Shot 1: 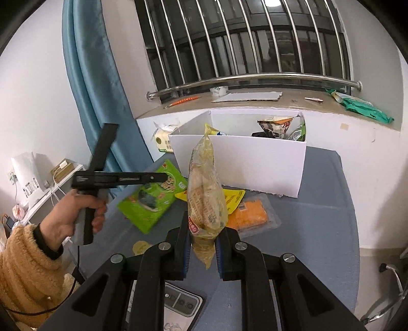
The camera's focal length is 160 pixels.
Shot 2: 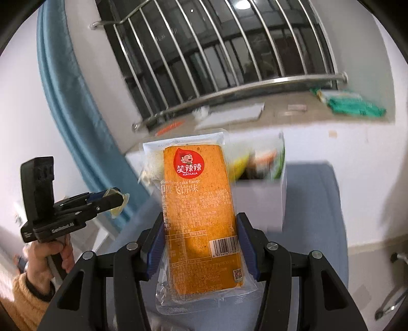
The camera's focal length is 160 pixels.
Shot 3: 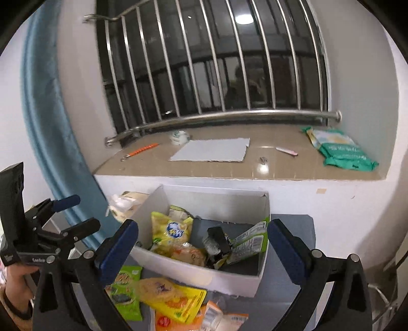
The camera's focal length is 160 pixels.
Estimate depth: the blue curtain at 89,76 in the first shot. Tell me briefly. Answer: Around 44.3 cm.
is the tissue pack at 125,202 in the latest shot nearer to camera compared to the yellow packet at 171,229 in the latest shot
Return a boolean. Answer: False
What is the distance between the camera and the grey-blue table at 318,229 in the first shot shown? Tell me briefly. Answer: Roughly 19.4 cm from the viewpoint.
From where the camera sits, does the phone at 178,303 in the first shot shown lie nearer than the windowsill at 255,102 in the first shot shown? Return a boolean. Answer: True
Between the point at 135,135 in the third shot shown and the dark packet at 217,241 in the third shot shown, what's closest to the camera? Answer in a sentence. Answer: The nearer one is the dark packet at 217,241 in the third shot shown.
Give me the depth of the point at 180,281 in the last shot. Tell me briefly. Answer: 28.2 cm or so.
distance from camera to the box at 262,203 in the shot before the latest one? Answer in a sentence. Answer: The camera is 23.4 cm from the box at 262,203 in the shot before the latest one.
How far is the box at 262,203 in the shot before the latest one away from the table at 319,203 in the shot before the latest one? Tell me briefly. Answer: My estimate is 15.7 cm.
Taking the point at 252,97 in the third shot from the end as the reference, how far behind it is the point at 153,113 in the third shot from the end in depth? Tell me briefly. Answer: Roughly 19.2 cm.
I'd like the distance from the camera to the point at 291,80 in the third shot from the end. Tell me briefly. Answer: That's 68.7 cm.
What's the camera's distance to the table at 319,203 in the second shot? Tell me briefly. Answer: It's roughly 26.2 cm from the lens.
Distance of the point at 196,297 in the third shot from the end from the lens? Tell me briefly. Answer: It's 15.7 cm away.
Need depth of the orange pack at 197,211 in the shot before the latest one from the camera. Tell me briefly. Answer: Looks like 11.0 cm.
